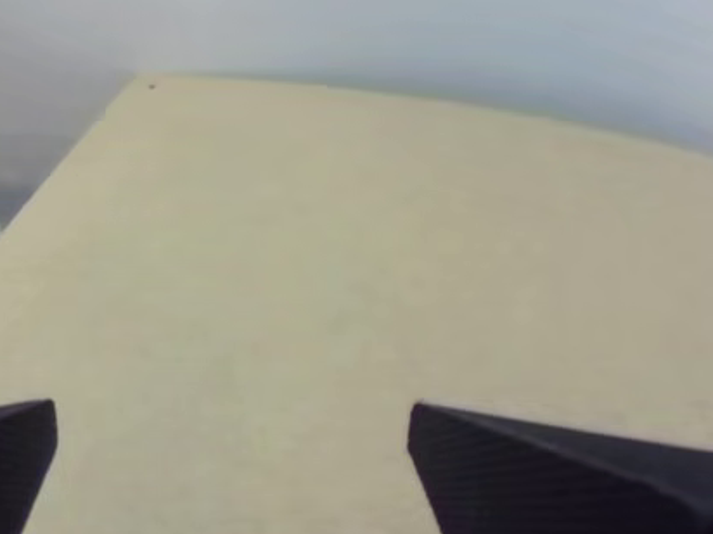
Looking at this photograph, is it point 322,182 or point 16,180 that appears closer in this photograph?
point 322,182

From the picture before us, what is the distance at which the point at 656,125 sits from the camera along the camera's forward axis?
21.55 inches

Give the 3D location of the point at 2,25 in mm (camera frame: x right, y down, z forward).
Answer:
(-348, -252, 493)

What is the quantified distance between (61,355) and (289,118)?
10.97 inches

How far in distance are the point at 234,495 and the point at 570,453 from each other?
192mm

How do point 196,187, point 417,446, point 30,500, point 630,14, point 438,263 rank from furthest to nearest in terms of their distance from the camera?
point 630,14
point 196,187
point 438,263
point 417,446
point 30,500

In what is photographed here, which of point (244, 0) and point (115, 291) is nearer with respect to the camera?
point (115, 291)

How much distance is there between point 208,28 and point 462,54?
0.234m

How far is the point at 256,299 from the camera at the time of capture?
0.317m

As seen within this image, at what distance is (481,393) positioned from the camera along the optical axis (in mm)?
286

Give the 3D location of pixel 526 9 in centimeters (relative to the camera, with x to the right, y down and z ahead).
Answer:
(16.2, -22.6, 48.7)

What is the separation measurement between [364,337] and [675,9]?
0.448m

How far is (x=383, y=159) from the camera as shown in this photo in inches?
17.23

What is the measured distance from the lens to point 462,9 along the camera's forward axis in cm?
49.1

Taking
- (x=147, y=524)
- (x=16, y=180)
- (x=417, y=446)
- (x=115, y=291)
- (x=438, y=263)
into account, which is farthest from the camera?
(x=16, y=180)

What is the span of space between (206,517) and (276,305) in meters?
0.126

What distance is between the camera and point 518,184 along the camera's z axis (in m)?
0.432

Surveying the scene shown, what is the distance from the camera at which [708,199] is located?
1.502ft

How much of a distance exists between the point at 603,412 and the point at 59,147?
579mm

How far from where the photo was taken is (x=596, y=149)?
494 mm

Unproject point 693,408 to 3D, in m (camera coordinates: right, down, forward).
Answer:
(0.192, 0.076, 0.289)

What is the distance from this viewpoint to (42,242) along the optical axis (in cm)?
33.4
